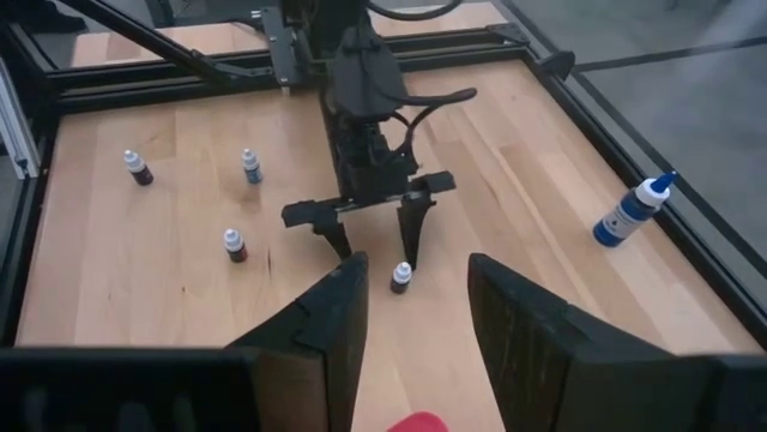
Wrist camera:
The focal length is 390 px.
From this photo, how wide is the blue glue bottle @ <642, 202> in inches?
About 1.4 inches.
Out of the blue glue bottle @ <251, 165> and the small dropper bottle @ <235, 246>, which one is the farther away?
The blue glue bottle.
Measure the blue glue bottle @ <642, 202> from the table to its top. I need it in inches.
About 4.0 inches.
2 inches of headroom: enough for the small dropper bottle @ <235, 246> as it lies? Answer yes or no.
Yes.
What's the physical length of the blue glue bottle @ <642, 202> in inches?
About 4.3 inches.
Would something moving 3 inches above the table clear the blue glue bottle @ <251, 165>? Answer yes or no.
Yes.
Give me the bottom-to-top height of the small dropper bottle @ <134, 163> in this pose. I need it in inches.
About 1.7 inches.
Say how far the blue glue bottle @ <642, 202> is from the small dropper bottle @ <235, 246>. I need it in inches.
About 16.9 inches.
